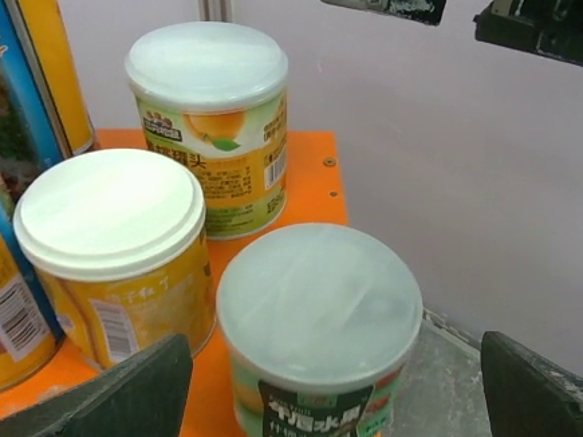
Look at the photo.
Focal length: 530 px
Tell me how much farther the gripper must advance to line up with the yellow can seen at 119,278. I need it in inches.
Approx. 1.3 inches.
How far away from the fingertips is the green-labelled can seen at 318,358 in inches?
Estimated at 0.4 inches.
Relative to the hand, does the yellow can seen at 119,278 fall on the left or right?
Left, I think.
